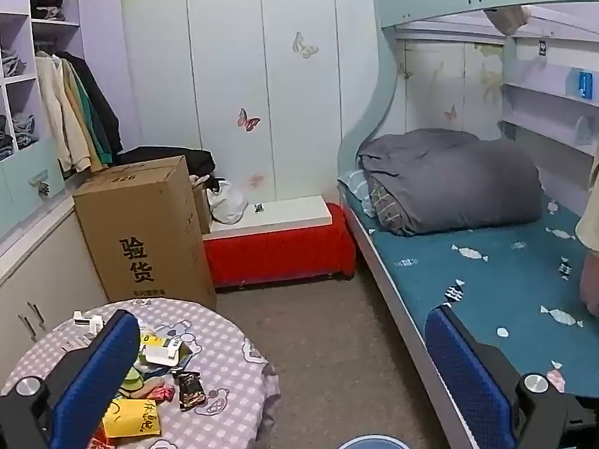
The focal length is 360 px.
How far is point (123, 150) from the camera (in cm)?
181.7
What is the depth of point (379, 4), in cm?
163.5
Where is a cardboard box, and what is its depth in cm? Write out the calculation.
Pixel: (205, 210)
Edges: (198, 186), (208, 233)
Apparent size = √((208 − 198)² + (233 − 186)²) = 48 px
True size ≈ 24.6 cm
Distance = focal length × true size / apparent size = 360 × 24.6 / 48 = 184.5 cm
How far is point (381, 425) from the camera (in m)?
1.088
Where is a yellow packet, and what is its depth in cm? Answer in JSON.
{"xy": [129, 418], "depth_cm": 44.0}
